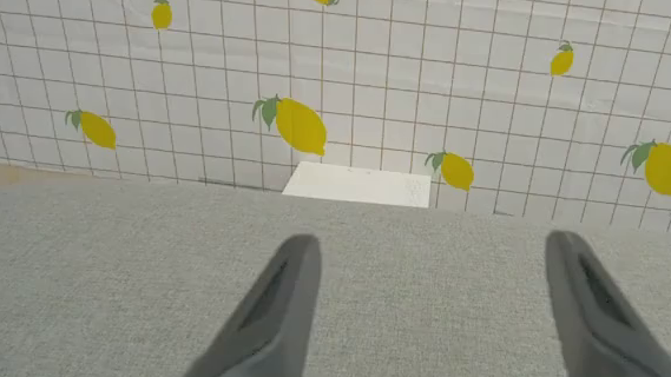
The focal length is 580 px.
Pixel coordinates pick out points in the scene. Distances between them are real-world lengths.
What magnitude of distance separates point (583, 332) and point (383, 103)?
81.3 centimetres

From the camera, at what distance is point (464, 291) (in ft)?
1.06

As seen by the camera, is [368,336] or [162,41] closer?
[368,336]

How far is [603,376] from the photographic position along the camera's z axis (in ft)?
0.28

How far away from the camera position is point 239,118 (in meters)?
0.95

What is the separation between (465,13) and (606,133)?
286 millimetres

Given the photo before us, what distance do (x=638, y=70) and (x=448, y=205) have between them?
356mm

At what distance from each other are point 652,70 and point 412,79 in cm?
35.1

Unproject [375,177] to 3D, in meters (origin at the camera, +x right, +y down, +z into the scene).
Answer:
(0.065, -0.019, 0.925)

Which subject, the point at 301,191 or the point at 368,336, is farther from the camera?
the point at 301,191

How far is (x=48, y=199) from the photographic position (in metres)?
0.43

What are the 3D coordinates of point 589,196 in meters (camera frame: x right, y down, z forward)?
(0.412, 0.011, 0.893)

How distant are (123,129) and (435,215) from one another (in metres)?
0.73

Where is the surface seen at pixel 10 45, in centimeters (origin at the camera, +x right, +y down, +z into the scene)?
(-50.3, -22.3, 96.3)

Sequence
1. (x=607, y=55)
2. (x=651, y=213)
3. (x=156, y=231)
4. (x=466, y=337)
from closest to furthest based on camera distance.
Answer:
(x=466, y=337) < (x=156, y=231) < (x=607, y=55) < (x=651, y=213)

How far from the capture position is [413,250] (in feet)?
1.20

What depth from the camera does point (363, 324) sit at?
0.30 meters

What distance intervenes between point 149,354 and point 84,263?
99mm

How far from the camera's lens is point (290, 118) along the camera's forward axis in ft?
3.06

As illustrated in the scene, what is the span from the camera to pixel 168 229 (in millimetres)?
389

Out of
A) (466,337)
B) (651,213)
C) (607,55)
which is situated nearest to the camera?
(466,337)

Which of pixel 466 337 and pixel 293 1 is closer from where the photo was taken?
pixel 466 337

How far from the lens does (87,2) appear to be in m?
0.90
